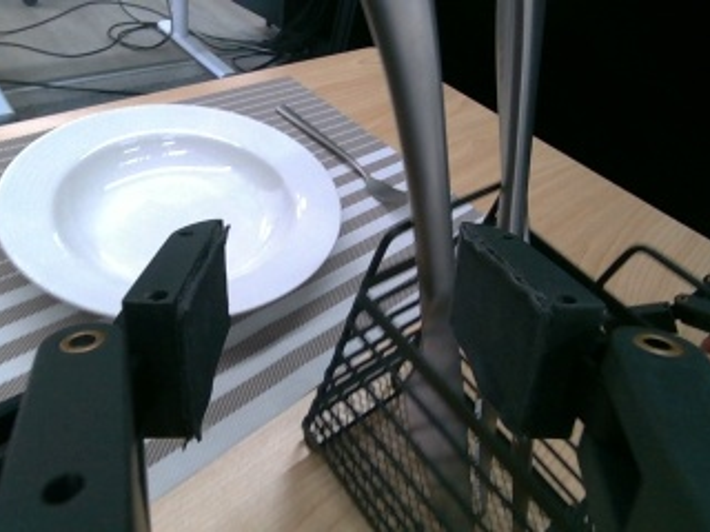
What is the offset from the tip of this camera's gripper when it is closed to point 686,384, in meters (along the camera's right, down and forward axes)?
(0.044, 0.014, -0.045)

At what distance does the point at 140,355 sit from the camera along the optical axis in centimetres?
7.6

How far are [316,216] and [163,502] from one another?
0.187 meters

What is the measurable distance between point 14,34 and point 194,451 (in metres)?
2.143

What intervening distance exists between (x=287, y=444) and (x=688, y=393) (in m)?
0.205

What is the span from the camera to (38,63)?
160.5 cm

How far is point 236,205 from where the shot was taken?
0.344 m

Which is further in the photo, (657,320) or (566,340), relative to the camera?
(657,320)

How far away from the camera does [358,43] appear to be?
155.4 centimetres

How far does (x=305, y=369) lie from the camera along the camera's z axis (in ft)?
0.893

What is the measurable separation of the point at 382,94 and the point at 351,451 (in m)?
0.415

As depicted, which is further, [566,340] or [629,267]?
[629,267]

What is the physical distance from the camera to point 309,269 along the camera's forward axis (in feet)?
0.913

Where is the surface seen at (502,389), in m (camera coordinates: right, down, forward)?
(0.028, 0.023, 0.094)

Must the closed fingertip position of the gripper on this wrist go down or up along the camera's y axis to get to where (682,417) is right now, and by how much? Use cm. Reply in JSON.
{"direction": "down", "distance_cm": 1.6}

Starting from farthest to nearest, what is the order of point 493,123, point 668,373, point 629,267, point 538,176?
1. point 493,123
2. point 538,176
3. point 629,267
4. point 668,373

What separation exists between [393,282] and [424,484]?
0.443 ft

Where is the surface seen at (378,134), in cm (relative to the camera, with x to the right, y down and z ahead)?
(2.2, -12.8, 47.3)

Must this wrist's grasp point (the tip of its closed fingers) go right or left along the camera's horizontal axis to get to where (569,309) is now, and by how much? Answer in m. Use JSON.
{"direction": "right", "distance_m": 0.034}

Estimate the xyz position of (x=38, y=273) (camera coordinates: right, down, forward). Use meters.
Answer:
(-0.162, 0.004, 0.231)

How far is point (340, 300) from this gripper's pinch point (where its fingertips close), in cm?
20.3

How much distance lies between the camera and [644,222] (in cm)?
47.0

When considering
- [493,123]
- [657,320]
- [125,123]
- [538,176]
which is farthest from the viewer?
[493,123]

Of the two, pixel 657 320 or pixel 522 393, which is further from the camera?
pixel 657 320

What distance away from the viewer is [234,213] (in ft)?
1.107

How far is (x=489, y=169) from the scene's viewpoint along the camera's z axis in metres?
0.472

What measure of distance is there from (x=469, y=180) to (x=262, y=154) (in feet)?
0.642
